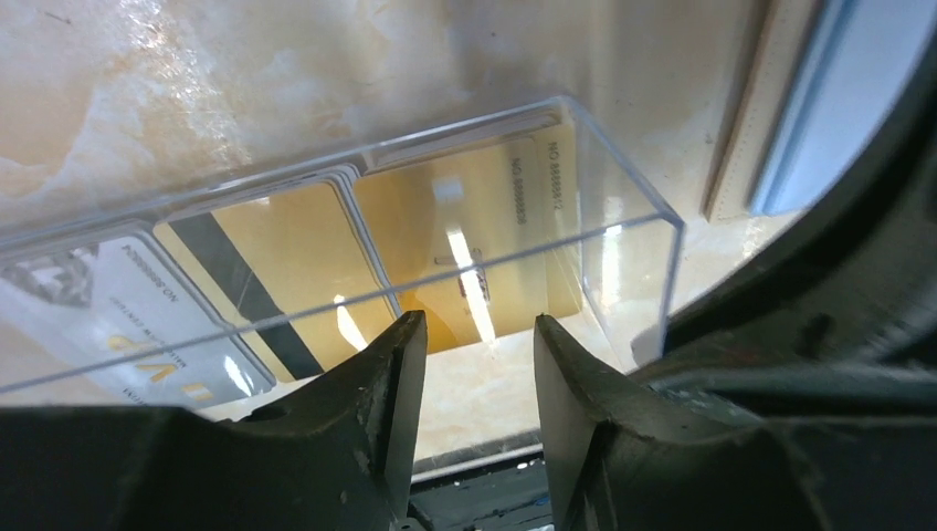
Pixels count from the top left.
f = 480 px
the gold card near [453, 207] ahead of fingertips along the approach axis (inches)	1.1
the gold card near [453, 207] lateral displacement from the gripper axis (inches; count right as positive)	-0.3
